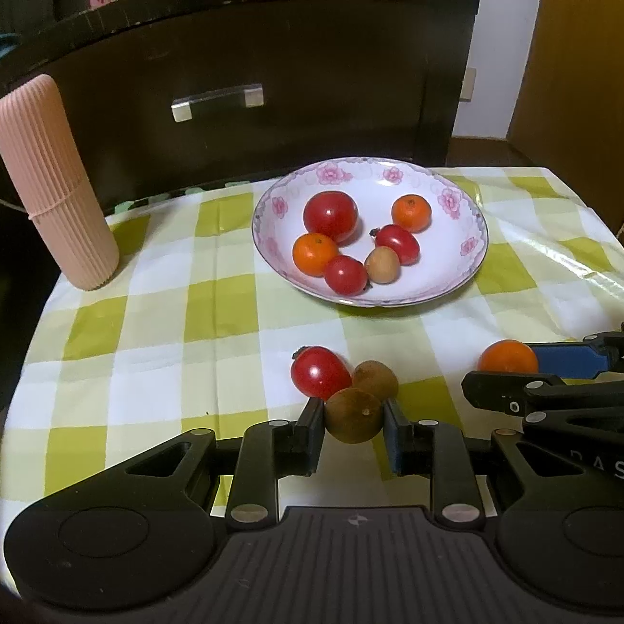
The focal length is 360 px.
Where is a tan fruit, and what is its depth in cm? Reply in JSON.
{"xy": [383, 265], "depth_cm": 24.5}
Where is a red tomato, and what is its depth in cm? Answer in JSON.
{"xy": [319, 372], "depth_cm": 19.8}
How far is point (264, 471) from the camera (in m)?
0.077
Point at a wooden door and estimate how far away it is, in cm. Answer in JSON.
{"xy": [599, 97], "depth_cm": 52.0}
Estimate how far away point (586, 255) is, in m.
0.297
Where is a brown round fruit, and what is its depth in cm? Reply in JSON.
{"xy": [352, 415], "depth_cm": 14.0}
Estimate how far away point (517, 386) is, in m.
0.142
